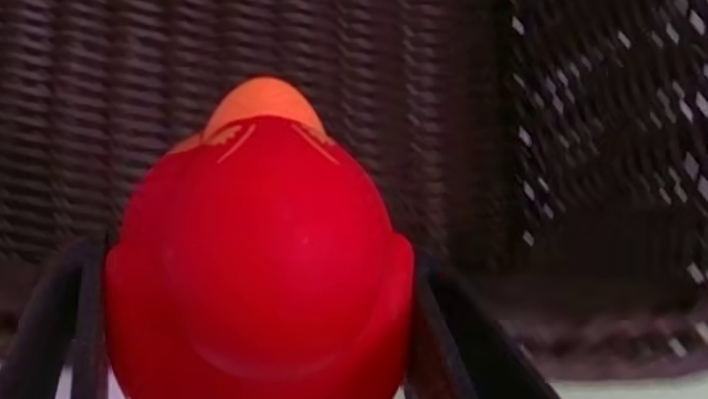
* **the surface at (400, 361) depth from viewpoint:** 5 inches
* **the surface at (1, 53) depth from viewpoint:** 12 inches
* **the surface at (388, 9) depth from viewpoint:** 13 inches
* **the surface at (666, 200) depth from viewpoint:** 10 inches
